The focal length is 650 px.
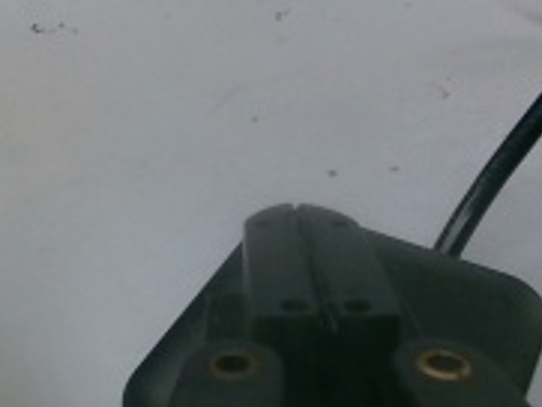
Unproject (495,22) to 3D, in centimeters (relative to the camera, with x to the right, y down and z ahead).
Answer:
(10.0, -8.1, 29.8)

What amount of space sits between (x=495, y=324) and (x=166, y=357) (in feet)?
0.173

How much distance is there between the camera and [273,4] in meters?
0.331

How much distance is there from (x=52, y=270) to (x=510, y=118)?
0.570ft

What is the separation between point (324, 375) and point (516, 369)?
29 millimetres

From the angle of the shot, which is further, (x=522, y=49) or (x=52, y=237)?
(x=522, y=49)

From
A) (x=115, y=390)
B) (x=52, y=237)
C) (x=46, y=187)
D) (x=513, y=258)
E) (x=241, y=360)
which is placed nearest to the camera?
(x=241, y=360)

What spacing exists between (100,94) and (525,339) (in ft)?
0.753

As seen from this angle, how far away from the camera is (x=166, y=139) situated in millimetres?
258

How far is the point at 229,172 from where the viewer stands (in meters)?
0.240

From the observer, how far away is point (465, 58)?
28.0cm

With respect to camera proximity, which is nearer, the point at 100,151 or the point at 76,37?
the point at 100,151

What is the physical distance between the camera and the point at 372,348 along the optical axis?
7.8 cm

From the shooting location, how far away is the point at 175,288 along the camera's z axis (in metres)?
0.202

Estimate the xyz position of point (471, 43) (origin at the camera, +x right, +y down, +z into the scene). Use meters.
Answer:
(0.086, -0.069, 0.288)

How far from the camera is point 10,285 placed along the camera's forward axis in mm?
208

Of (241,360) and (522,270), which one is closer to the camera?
(241,360)

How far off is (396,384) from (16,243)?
0.183 meters

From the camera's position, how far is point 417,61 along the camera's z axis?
28.1 centimetres

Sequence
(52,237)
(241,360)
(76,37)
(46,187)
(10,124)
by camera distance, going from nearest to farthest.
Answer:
(241,360)
(52,237)
(46,187)
(10,124)
(76,37)

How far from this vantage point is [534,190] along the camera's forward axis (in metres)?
0.219

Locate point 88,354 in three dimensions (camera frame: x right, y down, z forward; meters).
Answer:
(-0.054, 0.044, 0.186)
